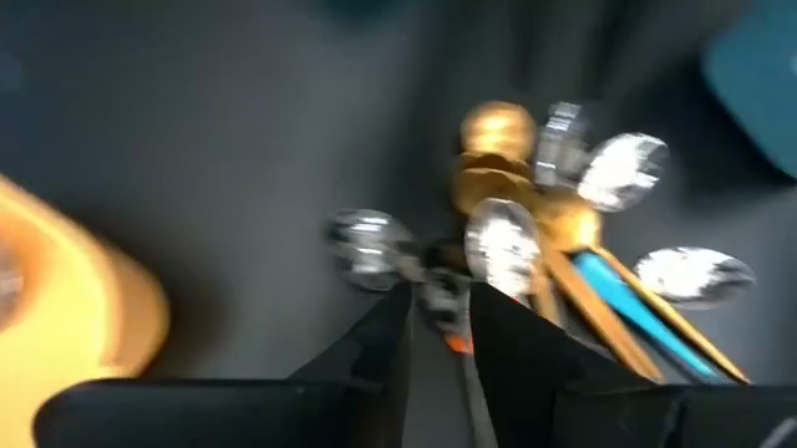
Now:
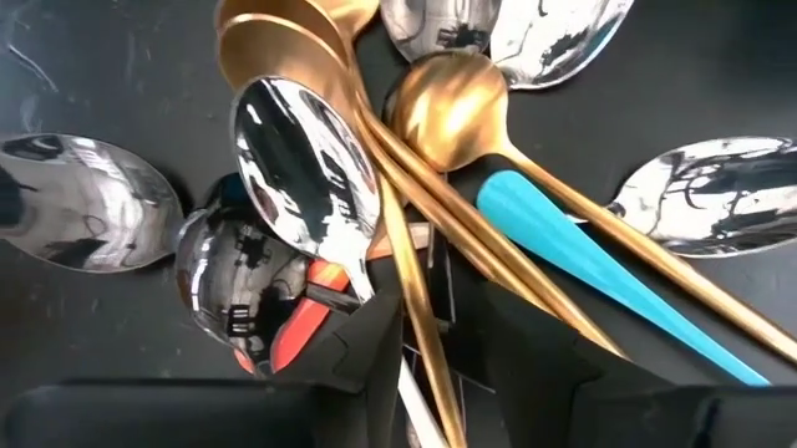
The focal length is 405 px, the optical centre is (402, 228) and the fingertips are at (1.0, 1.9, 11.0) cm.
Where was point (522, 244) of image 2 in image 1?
[601, 297]
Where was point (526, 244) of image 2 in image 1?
[602, 297]
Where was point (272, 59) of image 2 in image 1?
[496, 189]
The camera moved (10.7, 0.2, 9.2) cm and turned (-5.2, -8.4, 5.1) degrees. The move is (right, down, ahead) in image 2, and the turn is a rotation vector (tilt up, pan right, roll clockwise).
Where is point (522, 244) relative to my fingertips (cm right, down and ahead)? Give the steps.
Same point in image 1: (601, 297)
Lens distortion: small
Corrected for the turn = (601, 297) rotated by (5.2, 8.4, -5.1) degrees = (683, 242)
Parallax in x = 683 - 522 = 161 px
Pixels from centre = 683 - 402 = 281 px
Depth = (focal length * move right - pixels from centre * move ahead) / parallax = (405 * 10.7 - 281 * 9.2) / 161 = (4333.5 - 2585.2) / 161 = 1748.3 / 161 = 10.9 cm
Right of the camera = (x - centre x) * depth / focal length = (522 - 402) * 10.9 / 405 = 3.2 cm
Down from the camera = (y - centre y) * depth / focal length = (244 - 228) * 10.9 / 405 = 0.4 cm
From the fingertips = (right, down, depth) - fingertips = (3.2, 0.4, 10.9) - (1.0, 1.9, 11.0) = (2.2, -1.5, -0.1) cm
Would the fingertips close on that exact spot? maybe
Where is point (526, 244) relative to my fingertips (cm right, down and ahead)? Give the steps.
Same point in image 1: (602, 297)
Lens distortion: small
Corrected for the turn = (602, 297) rotated by (5.2, 8.4, -5.1) degrees = (684, 242)
Parallax in x = 684 - 526 = 158 px
Pixels from centre = 684 - 402 = 282 px
Depth = (focal length * move right - pixels from centre * move ahead) / parallax = (405 * 10.7 - 282 * 9.2) / 158 = (4333.5 - 2594.4) / 158 = 1739.1 / 158 = 11.0 cm
Right of the camera = (x - centre x) * depth / focal length = (526 - 402) * 11.0 / 405 = 3.4 cm
Down from the camera = (y - centre y) * depth / focal length = (244 - 228) * 11.0 / 405 = 0.4 cm
From the fingertips = (right, down, depth) - fingertips = (3.4, 0.4, 11.0) - (1.0, 1.9, 11.0) = (2.4, -1.5, 0.0) cm
Would the fingertips close on that exact spot? maybe
